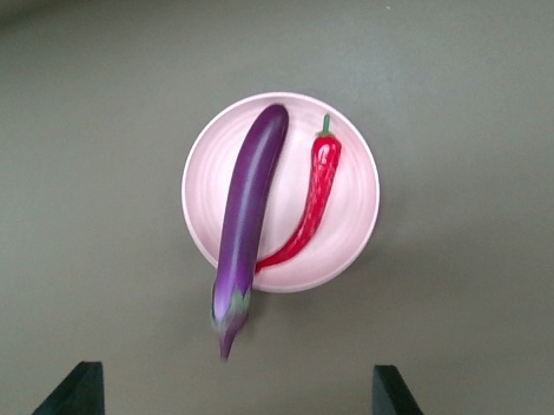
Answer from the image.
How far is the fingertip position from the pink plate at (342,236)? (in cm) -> I'd put it at 31.6 centimeters.
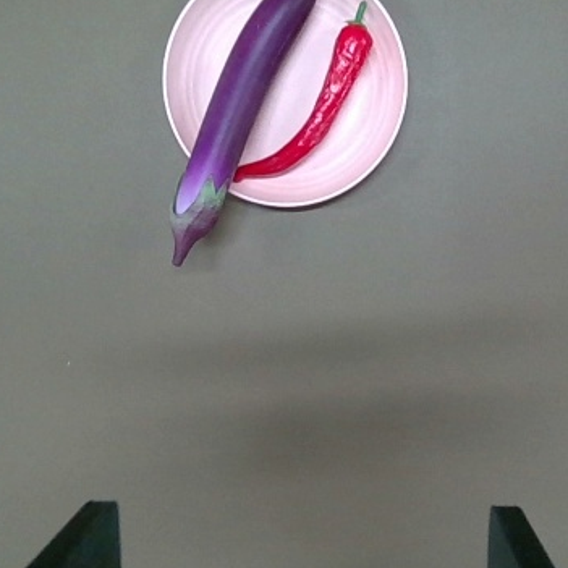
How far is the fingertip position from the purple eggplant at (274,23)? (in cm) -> I'd put it at 41.8 centimeters.
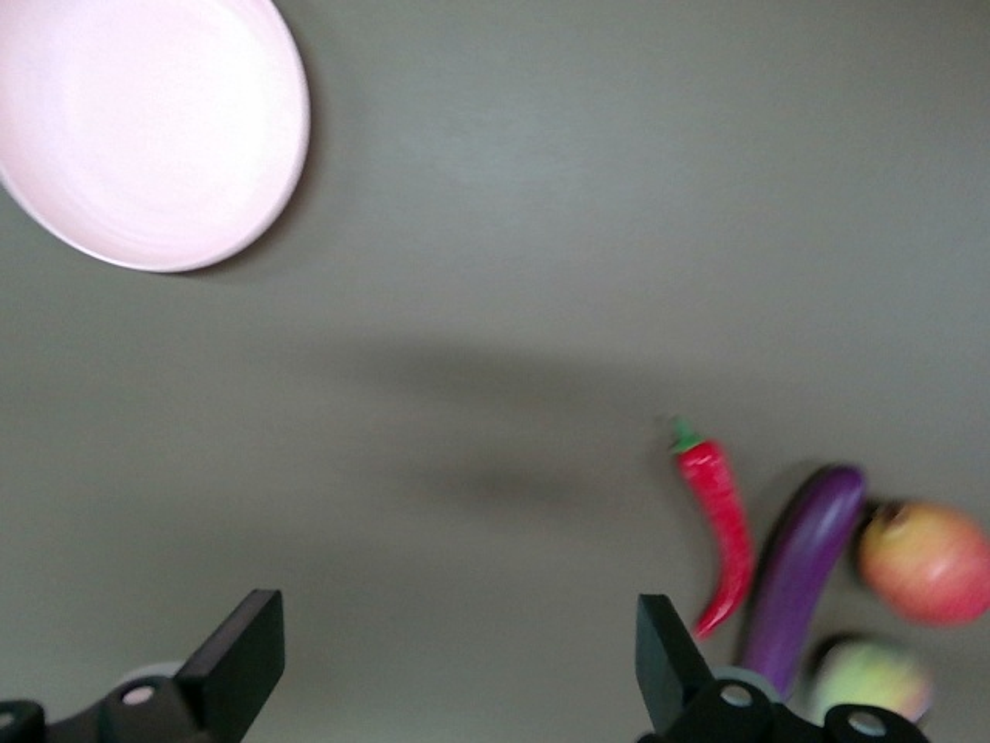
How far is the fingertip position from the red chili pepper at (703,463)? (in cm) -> I'd put it at 28.5 centimeters.
